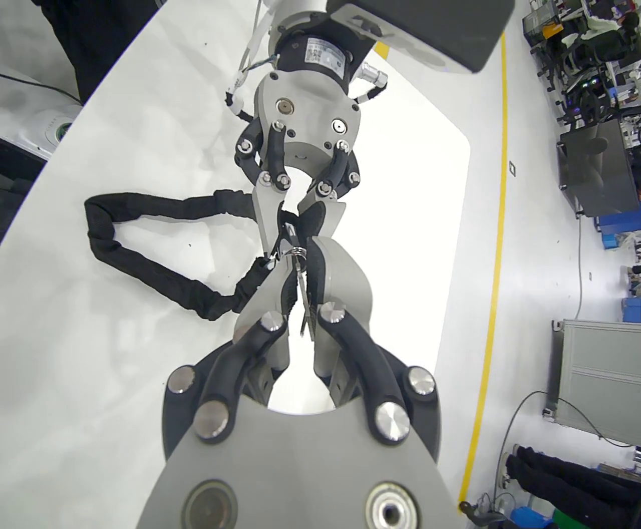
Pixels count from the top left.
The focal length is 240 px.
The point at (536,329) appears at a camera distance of 2021 mm.
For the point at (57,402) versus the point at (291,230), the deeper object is the point at (57,402).
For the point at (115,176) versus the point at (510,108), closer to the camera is the point at (115,176).
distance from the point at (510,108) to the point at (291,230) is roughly 3328 mm
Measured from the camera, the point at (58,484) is 201 mm away.
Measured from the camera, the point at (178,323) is 260 mm away.
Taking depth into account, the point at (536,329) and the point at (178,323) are 2924 mm apart.
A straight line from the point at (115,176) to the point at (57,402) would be 228 mm long.
